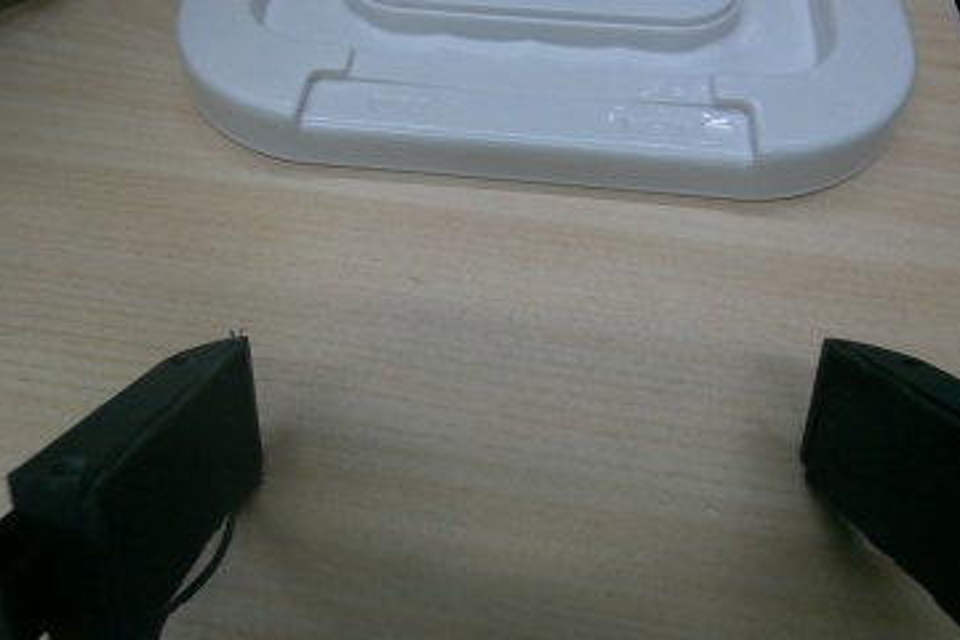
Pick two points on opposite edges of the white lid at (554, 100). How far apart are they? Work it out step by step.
Actual size ≈ 15.2 cm
Edge pixels: (198, 100), (905, 100)
Apparent size = 905 - 198 = 707 px
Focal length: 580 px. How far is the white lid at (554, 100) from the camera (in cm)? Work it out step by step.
Depth = focal length * actual size / apparent size = 580 * 15.2 / 707 = 12.5 cm
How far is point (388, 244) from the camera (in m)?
0.120
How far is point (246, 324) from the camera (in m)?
0.111
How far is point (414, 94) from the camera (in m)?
0.125
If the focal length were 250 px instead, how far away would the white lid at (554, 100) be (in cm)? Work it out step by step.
Depth = focal length * actual size / apparent size = 250 * 15.2 / 707 = 5.4 cm
